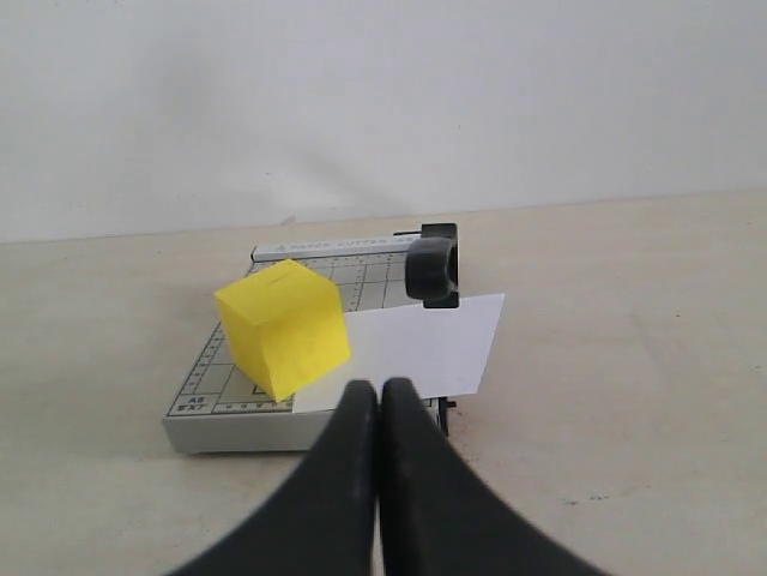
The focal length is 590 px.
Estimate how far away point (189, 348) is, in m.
0.519
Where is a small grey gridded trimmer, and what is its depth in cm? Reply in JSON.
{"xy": [219, 413], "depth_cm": 38.2}
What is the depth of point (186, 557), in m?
0.338
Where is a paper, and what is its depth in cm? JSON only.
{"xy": [438, 348], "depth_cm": 40.9}
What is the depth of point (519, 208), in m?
0.682
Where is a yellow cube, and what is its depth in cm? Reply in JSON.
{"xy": [281, 312], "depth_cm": 36.3}
